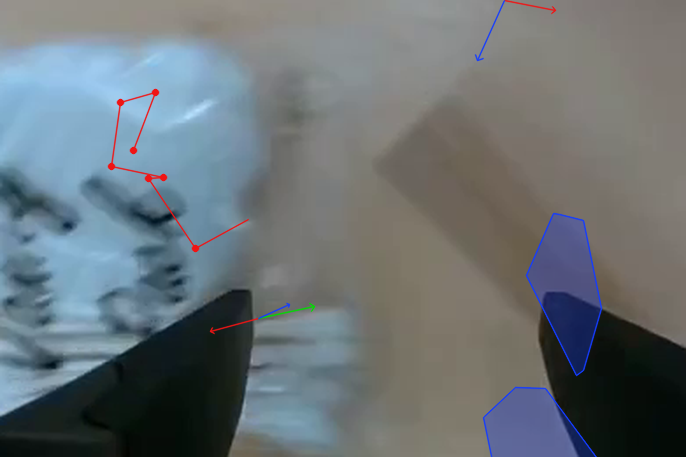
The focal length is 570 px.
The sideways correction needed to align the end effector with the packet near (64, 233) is 64 mm left.
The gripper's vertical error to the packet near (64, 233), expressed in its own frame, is 15 mm up.
